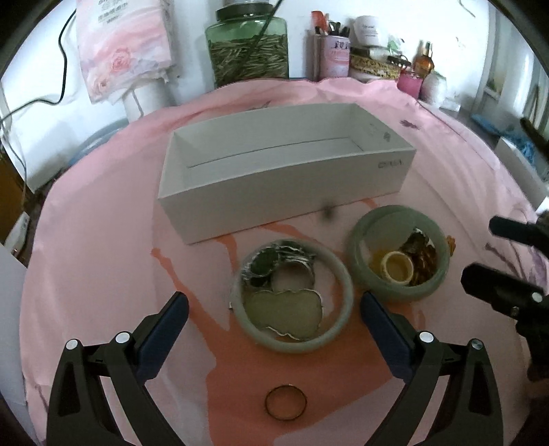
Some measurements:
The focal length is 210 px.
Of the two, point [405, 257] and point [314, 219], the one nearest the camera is point [405, 257].
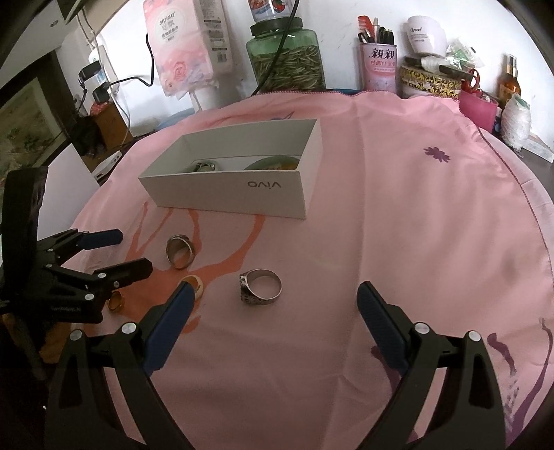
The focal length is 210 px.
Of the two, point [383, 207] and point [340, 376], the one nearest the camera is point [340, 376].
